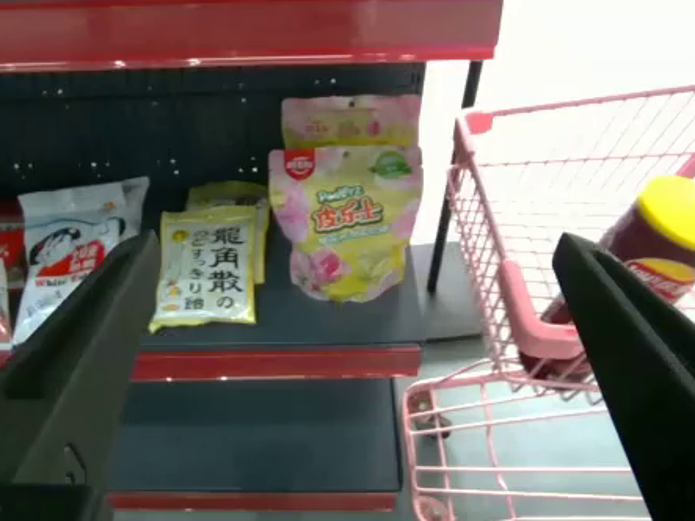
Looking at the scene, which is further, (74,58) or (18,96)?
(18,96)

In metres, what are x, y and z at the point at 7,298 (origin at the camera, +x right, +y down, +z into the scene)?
(-0.433, 0.049, 0.623)

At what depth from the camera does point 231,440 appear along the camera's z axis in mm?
920

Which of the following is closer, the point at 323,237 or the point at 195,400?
the point at 323,237

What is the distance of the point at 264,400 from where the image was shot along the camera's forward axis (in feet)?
3.174

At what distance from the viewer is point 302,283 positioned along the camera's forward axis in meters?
0.657

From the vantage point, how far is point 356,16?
303 mm

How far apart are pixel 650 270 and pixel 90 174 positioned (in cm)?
72.3

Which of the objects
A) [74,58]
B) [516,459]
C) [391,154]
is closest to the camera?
[74,58]

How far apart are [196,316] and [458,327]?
0.802 m

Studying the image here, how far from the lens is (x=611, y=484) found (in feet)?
3.450

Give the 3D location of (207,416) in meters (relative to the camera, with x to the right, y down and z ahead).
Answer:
(-0.263, 0.293, 0.945)

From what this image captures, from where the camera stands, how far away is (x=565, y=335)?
380 mm

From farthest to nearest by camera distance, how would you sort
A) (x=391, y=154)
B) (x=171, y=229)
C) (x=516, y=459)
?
1. (x=516, y=459)
2. (x=171, y=229)
3. (x=391, y=154)

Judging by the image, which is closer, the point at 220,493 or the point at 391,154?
the point at 391,154

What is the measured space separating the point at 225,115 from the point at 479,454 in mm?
820

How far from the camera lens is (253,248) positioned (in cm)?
68.0

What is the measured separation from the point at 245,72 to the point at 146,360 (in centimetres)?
37.9

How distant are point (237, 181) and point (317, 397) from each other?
443 mm

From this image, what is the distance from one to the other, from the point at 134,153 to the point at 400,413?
651 millimetres

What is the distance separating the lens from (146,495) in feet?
2.822

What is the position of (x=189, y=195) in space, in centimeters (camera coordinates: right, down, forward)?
(-24.0, -9.8, 76.2)

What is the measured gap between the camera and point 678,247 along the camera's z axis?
13.41 inches
